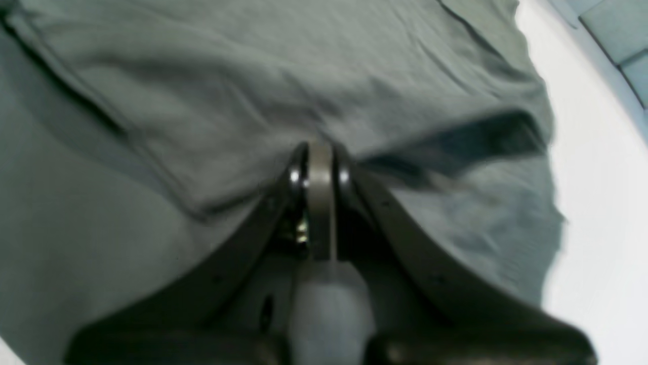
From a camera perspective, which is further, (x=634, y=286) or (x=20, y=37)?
(x=634, y=286)

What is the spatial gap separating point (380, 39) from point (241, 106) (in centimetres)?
10.8

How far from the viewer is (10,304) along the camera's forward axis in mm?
79

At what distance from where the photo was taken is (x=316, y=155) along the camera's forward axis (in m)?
0.100

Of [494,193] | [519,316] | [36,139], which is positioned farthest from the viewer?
[494,193]

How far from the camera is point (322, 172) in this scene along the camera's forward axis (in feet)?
0.312

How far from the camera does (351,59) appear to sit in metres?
0.164

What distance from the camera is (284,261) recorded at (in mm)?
84

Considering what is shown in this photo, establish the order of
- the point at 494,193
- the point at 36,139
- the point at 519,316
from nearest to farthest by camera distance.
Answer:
the point at 519,316 → the point at 36,139 → the point at 494,193

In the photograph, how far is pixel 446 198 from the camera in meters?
0.164

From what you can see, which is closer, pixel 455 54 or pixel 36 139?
pixel 36 139

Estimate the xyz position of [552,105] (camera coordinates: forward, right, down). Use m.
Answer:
(0.261, 0.215, -0.074)

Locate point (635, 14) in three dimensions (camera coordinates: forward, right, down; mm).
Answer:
(358, 413, -223)

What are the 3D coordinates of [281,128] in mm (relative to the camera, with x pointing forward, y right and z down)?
(132, -21, -26)

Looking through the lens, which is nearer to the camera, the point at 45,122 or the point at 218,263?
the point at 218,263

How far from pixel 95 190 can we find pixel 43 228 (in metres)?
0.017

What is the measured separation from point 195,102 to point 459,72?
0.185 meters

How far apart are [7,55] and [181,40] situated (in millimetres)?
58

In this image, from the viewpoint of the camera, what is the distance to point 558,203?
0.219 m

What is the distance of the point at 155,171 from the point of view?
0.104 metres

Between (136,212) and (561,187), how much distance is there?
0.956 feet

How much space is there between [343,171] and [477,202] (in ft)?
0.386

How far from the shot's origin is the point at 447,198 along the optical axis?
165 millimetres
